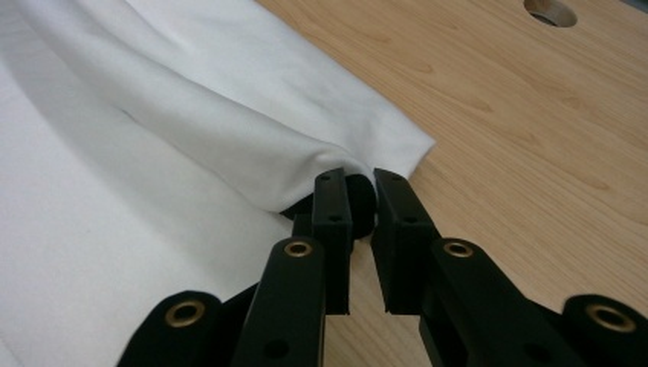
Give an estimate of the distance between the surface at (534, 233) and the surface at (477, 110). Answer in centimeters. Reply in plain English. -> As the crow flies, the surface at (534, 233) to the surface at (477, 110) is 9.0 cm.
Say the depth of the surface at (477, 110). Answer in centimeters. Reply in plain English. -> The surface at (477, 110) sits 22.6 cm from the camera.
Tell me how far into the scene the surface at (505, 214) sits, measured from the camera. Answer in centimeters. Reply in plain English. -> The distance between the lens and the surface at (505, 214) is 18.5 cm.
Of the surface at (45, 262) and the surface at (340, 248), which sits deeper in the scene? Reply in plain English. -> Looking at the surface at (45, 262) and the surface at (340, 248), the one further back is the surface at (45, 262).
